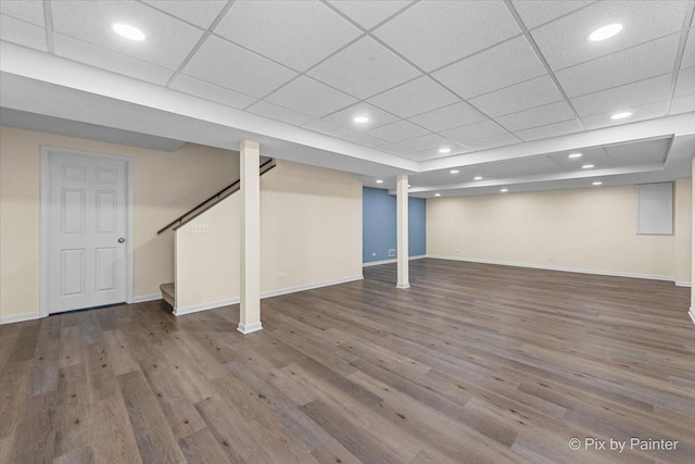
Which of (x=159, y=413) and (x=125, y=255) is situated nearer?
(x=159, y=413)

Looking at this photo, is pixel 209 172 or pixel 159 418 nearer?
pixel 159 418

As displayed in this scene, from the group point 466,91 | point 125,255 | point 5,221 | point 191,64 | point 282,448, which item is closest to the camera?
point 282,448

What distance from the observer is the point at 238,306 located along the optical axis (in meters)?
4.68

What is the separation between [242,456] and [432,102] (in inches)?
132

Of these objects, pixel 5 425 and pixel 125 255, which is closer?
pixel 5 425

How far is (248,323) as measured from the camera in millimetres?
3645

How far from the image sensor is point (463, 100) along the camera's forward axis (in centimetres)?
301

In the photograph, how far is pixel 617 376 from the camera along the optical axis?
101 inches

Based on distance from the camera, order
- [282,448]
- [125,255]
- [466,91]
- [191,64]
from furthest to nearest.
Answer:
[125,255] > [466,91] > [191,64] > [282,448]

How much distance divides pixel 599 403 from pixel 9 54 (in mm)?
5056

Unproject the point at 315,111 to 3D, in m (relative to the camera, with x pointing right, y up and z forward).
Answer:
(-0.36, 1.36, 3.28)

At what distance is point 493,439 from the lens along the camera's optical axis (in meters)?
1.81

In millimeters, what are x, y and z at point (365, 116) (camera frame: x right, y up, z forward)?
(213, 1371, 3455)

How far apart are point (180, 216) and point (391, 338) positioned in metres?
4.26

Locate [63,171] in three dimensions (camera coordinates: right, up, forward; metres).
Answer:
(-4.22, 0.90, 4.30)

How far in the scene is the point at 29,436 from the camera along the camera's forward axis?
181 cm

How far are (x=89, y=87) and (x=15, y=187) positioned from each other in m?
2.83

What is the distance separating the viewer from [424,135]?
13.7ft

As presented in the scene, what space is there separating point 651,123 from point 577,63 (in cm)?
230

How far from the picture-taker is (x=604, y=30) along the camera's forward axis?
1915 millimetres

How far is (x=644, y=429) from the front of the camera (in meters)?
1.90

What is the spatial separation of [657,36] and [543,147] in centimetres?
265
